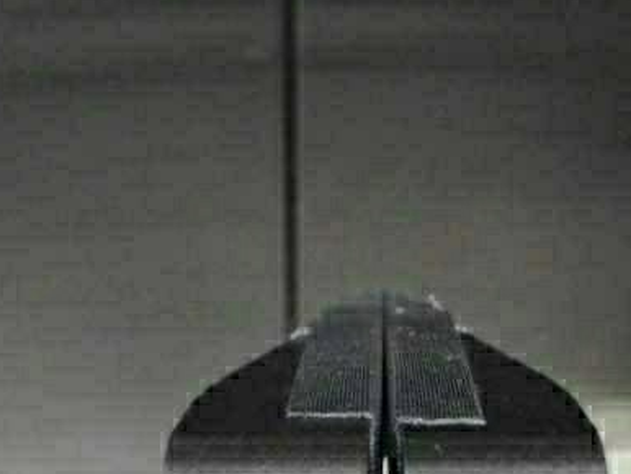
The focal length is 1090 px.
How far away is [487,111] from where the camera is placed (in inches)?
33.67

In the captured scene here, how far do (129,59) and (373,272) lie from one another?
29.7cm

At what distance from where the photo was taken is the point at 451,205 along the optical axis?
91.2 cm

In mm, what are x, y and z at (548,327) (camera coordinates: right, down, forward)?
(227, 88, 1045)

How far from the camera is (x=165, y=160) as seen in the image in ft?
2.694

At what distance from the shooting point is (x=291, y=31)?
77.3cm

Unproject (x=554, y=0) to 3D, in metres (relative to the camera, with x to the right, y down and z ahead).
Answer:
(0.177, -0.175, 0.801)

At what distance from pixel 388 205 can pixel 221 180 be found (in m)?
0.143

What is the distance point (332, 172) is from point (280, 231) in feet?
0.227

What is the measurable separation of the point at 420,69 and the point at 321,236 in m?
0.171

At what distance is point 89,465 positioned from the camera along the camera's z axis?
102.7 centimetres

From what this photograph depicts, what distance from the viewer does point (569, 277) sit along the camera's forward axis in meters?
1.003

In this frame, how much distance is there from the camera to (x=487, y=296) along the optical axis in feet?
3.269

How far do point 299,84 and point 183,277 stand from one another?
0.199 m

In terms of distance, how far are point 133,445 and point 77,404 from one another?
8.0 centimetres

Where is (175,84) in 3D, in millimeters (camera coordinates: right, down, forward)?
(-98, -107, 780)

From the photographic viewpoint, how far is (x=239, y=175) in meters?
0.845

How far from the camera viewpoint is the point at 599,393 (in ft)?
3.721
